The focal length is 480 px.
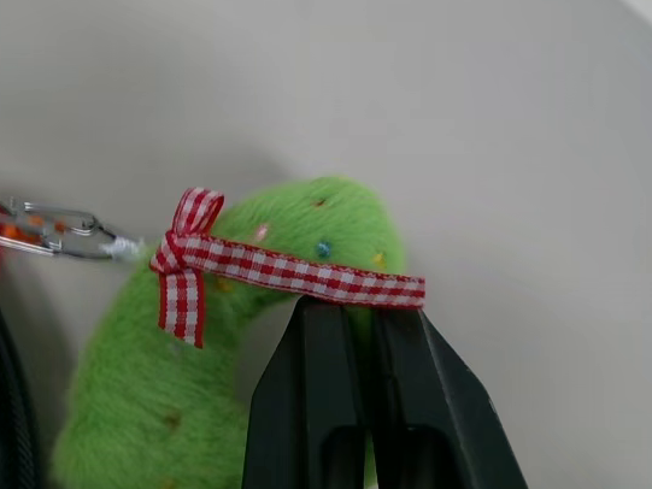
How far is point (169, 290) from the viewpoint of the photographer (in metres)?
0.09

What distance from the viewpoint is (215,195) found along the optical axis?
9.6cm

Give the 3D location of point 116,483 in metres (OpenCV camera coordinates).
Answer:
(-0.035, 0.041, 0.077)

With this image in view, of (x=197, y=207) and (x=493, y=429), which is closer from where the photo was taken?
(x=493, y=429)

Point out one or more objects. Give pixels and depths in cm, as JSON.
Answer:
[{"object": "green plush charm", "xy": [225, 375], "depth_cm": 8.5}]

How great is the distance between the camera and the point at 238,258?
0.08 m

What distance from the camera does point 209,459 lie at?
0.255 feet

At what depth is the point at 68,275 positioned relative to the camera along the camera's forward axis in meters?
0.12

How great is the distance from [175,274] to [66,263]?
5.0 centimetres

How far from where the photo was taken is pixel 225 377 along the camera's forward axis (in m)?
0.09

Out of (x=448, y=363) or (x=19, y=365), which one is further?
(x=19, y=365)

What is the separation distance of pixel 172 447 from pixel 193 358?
15 mm

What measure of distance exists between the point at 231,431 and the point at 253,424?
0.02 m

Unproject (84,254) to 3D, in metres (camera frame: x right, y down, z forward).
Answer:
(-0.062, 0.003, 0.118)

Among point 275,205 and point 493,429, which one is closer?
point 493,429

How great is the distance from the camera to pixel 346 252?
9.0 cm

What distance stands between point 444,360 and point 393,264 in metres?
0.03

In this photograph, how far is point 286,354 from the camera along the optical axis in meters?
0.07
